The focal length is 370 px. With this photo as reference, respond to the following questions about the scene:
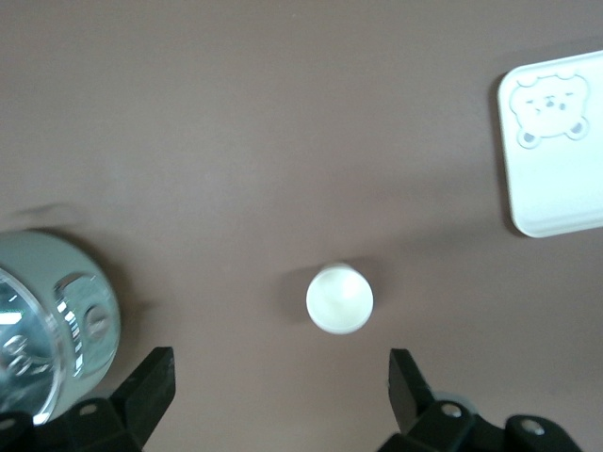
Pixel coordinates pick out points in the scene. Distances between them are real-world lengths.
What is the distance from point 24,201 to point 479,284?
0.637m

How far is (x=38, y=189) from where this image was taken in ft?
1.627

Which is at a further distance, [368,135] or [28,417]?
[368,135]

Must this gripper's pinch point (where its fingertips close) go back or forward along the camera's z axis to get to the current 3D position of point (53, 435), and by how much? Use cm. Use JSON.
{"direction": "back", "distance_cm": 6.4}

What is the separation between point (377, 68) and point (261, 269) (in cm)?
30.8

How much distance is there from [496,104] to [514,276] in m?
0.234

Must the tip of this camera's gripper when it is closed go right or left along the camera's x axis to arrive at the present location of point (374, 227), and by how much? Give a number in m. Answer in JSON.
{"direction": "right", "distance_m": 0.105}

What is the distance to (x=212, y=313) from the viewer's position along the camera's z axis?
1.685 feet

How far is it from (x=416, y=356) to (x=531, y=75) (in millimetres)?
404

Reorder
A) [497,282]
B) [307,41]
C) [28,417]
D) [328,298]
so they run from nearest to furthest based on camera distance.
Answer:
1. [28,417]
2. [328,298]
3. [307,41]
4. [497,282]

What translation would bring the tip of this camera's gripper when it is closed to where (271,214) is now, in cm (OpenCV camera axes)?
(-3.4, -8.4, 33.1)

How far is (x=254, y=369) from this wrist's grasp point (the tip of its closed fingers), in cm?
38.9

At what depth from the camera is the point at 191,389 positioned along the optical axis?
52.8 cm

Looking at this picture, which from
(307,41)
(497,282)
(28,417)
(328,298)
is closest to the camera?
(28,417)

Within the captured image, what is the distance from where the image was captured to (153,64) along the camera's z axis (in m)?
0.474

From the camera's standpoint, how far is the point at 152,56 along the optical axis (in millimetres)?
473

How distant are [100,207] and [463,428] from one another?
0.522 m

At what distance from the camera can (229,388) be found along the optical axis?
527 mm

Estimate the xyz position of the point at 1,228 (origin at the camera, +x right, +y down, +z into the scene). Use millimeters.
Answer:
(-422, -2, 504)

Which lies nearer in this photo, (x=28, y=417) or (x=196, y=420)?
(x=28, y=417)

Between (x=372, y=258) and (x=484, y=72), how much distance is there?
0.282 m

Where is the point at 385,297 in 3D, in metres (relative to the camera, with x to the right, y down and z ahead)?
(0.113, 0.093, 0.507)

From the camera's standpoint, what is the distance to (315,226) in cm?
49.7

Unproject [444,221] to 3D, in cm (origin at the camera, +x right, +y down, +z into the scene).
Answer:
(18.9, -1.1, 49.4)

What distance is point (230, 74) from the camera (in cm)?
47.4

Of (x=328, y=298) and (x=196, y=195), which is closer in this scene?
(x=328, y=298)

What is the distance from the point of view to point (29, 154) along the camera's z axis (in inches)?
19.30
